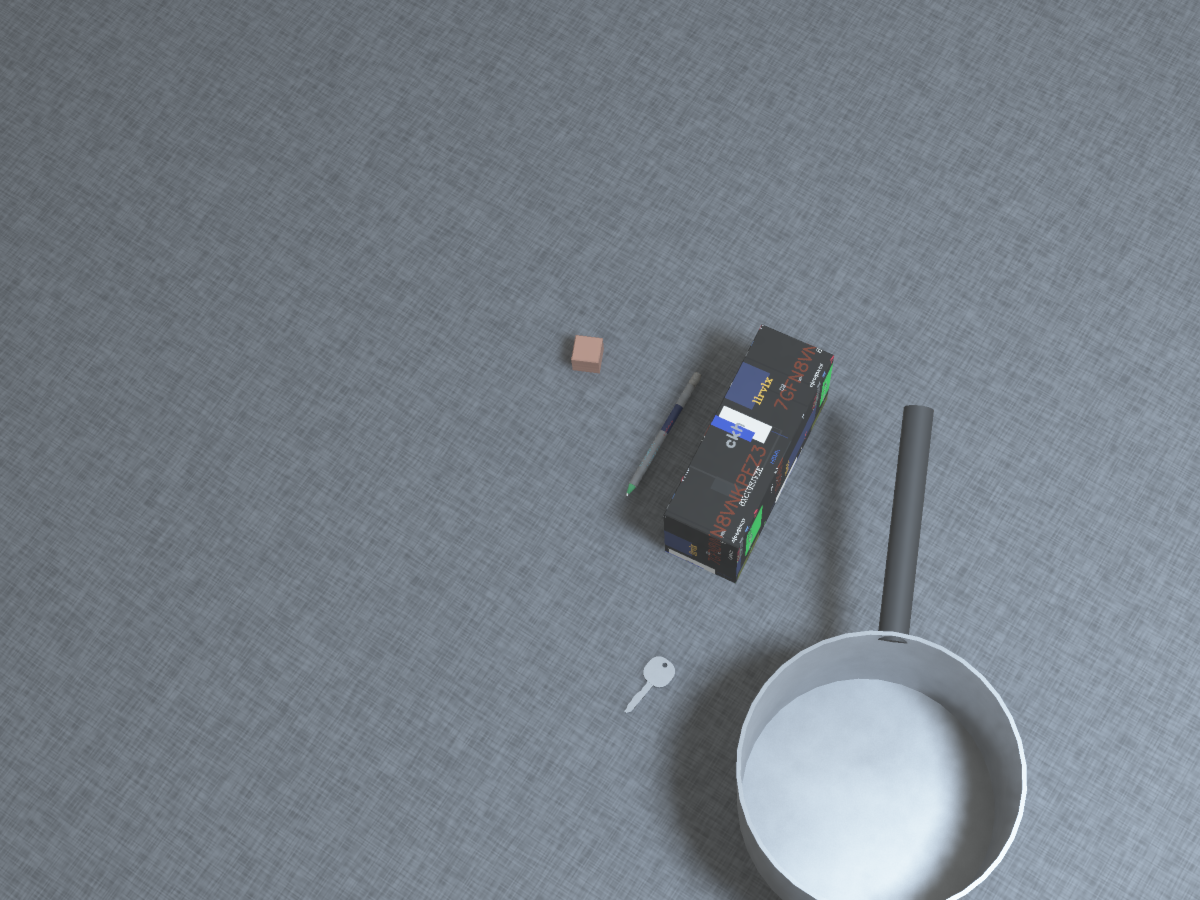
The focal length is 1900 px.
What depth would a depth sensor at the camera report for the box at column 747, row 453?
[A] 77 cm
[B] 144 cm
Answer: B
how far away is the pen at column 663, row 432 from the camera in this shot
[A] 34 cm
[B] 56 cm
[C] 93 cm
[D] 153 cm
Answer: D
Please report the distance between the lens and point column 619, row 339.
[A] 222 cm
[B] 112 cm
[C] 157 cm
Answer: C
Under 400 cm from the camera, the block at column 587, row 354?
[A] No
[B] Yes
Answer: B
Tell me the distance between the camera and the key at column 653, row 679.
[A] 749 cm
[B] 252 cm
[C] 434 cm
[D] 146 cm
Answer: D
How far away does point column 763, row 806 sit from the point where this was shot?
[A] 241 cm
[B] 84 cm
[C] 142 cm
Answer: C
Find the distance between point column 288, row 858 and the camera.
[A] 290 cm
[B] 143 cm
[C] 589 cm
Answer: B
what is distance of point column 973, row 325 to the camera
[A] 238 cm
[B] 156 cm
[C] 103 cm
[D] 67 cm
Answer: B
